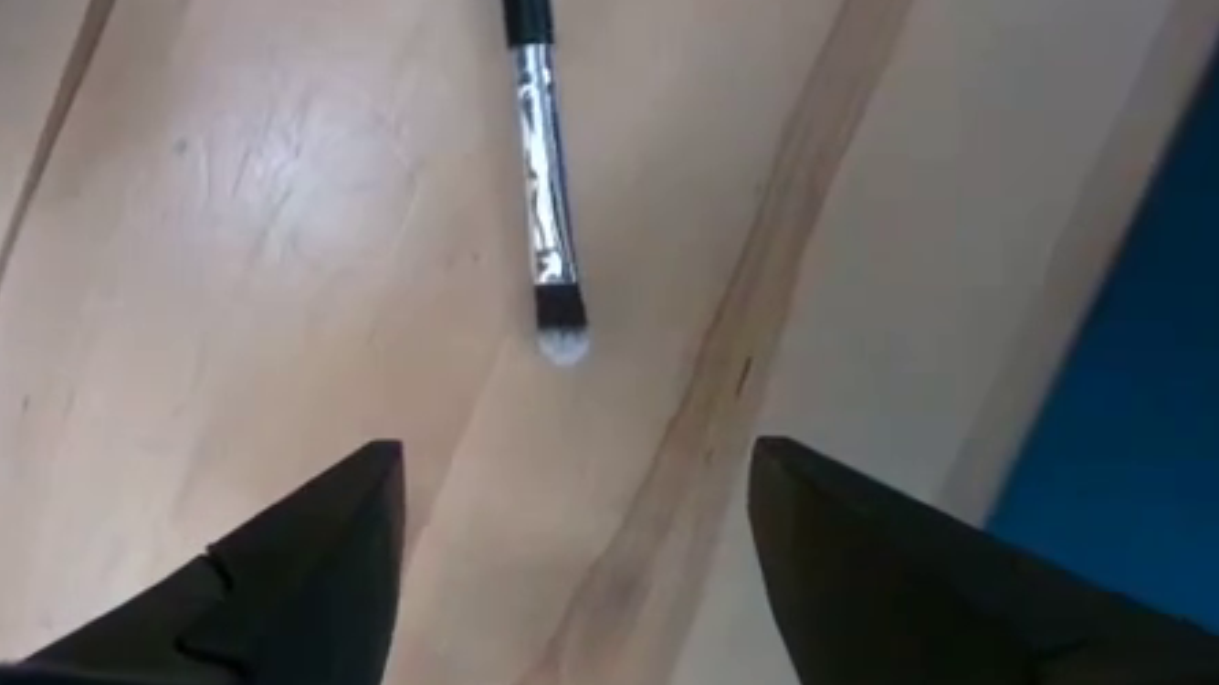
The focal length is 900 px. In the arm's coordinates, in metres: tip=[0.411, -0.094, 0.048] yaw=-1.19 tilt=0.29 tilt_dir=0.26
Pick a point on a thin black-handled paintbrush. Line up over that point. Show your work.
Thin black-handled paintbrush: pixel (562, 324)
Spot straight below the gripper: (560, 411)
Offset right in the image ≈ 0.000 m
Offset up in the image ≈ 0.016 m
Image right, in the arm's axes = (cos(yaw), sin(yaw)) = (cos(-1.19), sin(-1.19)) = (0.372, -0.928)
Image up, in the arm's axes = (-sin(yaw), cos(yaw)) = (0.928, 0.372)
Move = offset right × image right + offset up × image up = 0.000 × (0.372, -0.928) + 0.016 × (0.928, 0.372) = (0.015, 0.006) m
New position = tip + move = (0.411, -0.094) + (0.015, 0.006) = (0.426, -0.088) m
Length of the move = √(0.015² + 0.006²) = 0.016 m
Lined up to begin with (within 0.02 m)? 0.016 < 0.02, so yes
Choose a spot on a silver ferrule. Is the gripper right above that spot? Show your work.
Silver ferrule: pixel (532, 56)
Spot straight below the gripper: (560, 411)
Offset right in the image ≈ -0.006 m
Offset up in the image ≈ 0.061 m
Image right, in the arm's axes = (cos(yaw), sin(yaw)) = (cos(-1.19), sin(-1.19)) = (0.372, -0.928)
Image up, in the arm's axes = (-sin(yaw), cos(yaw)) = (0.928, 0.372)
Move = offset right × image right + offset up × image up = -0.006 × (0.372, -0.928) + 0.061 × (0.928, 0.372) = (0.054, 0.028) m
New position = tip + move = (0.411, -0.094) + (0.054, 0.028) = (0.465, -0.066) m
Length of the move = √(0.054² + 0.028²) = 0.061 m
Lined up (within 0.02 m)? 0.061 ≥ 0.02, so no
